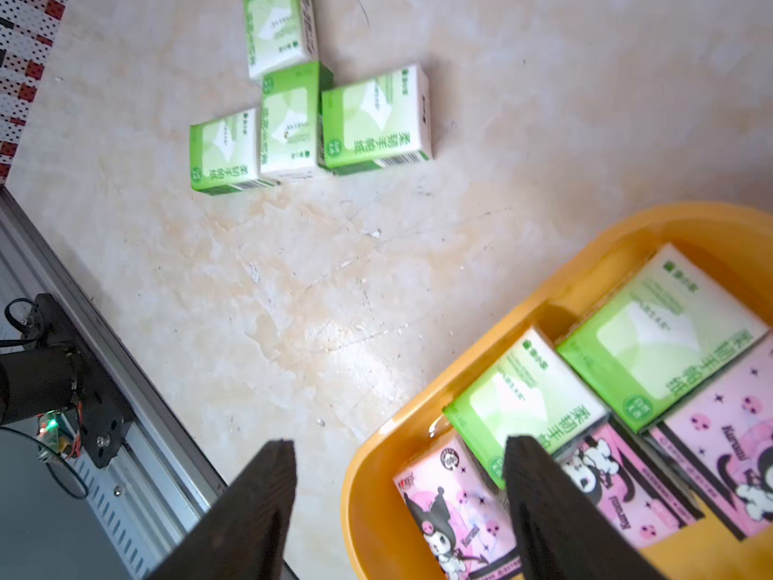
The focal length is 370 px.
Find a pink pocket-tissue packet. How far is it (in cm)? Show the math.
Location: (462, 519)
Edge pixels: (423, 537), (496, 495)
Apparent span = sqrt((496 - 423)^2 + (537 - 495)^2) = 84 px
Actual span ≈ 5.0 cm
Depth = focal length * actual span / apparent span = 370 * 5.0 / 84 = 22.0 cm
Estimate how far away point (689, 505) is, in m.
0.167
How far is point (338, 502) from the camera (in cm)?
27.5
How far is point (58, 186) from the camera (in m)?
0.445
